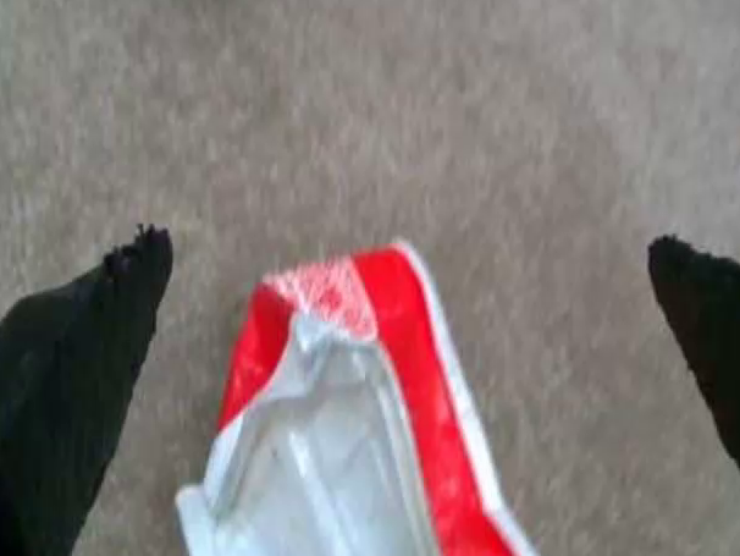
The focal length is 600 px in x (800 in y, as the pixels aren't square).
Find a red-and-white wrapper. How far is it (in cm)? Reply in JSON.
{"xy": [347, 513], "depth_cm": 18.5}
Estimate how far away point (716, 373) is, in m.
0.11
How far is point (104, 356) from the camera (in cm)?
9.4
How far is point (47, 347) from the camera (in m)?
0.08
